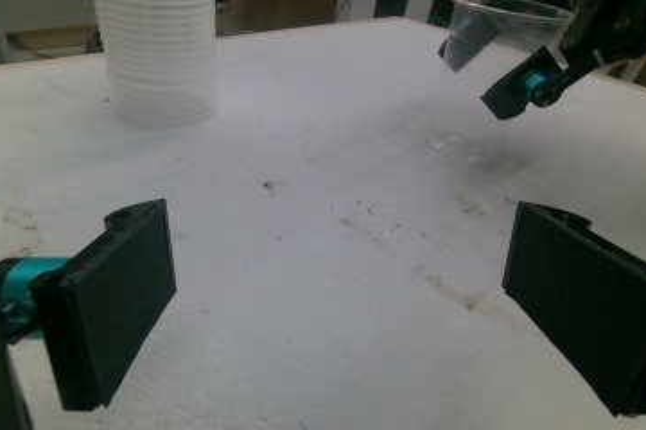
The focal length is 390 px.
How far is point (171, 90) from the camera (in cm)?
24.6
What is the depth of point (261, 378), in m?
0.13
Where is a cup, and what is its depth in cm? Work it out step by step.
Pixel: (157, 31)
Opposite edges: (106, 64), (213, 61)
Apparent size = √((213 - 106)² + (64 - 61)²) = 107 px
Actual size ≈ 6.6 cm
Depth = focal length × actual size / apparent size = 390 × 6.6 / 107 = 24.1 cm
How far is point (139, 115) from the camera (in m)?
0.25
